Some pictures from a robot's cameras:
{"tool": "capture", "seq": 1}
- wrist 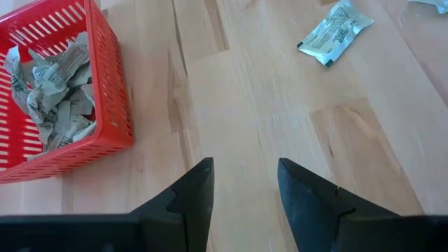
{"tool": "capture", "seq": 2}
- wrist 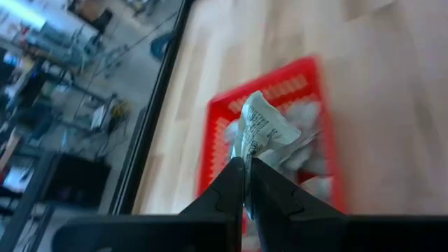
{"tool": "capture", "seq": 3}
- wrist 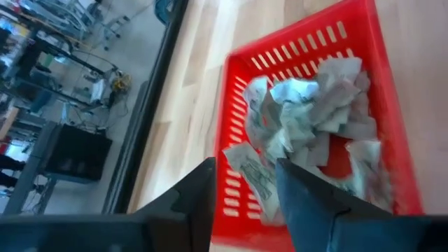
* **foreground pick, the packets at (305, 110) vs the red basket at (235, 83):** The packets.
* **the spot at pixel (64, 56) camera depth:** 285.4 centimeters.
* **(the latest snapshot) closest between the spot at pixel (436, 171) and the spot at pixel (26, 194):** The spot at pixel (436, 171).
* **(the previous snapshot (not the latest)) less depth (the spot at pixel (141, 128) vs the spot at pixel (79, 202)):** The spot at pixel (141, 128).
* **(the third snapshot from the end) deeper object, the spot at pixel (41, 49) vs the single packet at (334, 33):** The spot at pixel (41, 49).
